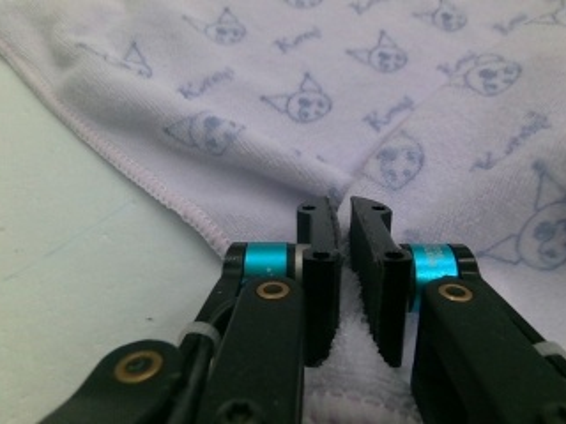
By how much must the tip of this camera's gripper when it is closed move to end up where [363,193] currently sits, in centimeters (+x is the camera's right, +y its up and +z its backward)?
(1.0, 1.3, -0.9)

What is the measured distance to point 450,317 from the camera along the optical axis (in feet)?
0.207

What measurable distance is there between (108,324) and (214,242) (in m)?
0.040

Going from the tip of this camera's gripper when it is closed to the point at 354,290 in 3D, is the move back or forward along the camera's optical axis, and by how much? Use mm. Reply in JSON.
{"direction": "back", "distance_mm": 19}

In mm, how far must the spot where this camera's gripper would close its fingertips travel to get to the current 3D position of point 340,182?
22

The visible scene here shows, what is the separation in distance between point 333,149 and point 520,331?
10.5 cm

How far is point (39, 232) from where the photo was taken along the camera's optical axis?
135 millimetres

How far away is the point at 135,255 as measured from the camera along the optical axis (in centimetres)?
13.2

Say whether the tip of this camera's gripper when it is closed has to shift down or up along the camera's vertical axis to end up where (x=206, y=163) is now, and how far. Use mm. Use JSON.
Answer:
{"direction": "up", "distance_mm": 25}

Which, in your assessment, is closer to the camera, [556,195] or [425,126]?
[556,195]

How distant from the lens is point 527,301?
107mm

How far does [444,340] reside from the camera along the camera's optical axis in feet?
0.201

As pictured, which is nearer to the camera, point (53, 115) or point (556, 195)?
point (556, 195)

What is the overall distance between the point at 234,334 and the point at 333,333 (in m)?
0.030

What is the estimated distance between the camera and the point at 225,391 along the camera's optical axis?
5.0cm

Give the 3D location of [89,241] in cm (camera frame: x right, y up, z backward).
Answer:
(-6.6, -1.0, -13.4)

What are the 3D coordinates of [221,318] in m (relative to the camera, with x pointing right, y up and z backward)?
(-0.011, -0.020, -0.073)

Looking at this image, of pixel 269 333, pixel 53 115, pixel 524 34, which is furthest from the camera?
pixel 524 34

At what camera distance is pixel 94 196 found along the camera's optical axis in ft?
0.468

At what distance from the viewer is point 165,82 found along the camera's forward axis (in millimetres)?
173

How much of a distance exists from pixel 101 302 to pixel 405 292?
9.5 cm

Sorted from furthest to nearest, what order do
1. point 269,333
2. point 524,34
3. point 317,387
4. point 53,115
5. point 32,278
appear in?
point 524,34 > point 53,115 > point 32,278 > point 317,387 > point 269,333

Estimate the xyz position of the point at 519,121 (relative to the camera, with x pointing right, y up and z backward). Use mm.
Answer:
(88, 34, -138)

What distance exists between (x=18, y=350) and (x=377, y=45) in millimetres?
193

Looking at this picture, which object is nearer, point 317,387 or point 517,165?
point 317,387

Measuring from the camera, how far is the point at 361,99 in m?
0.172

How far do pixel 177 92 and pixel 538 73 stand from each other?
0.521 ft
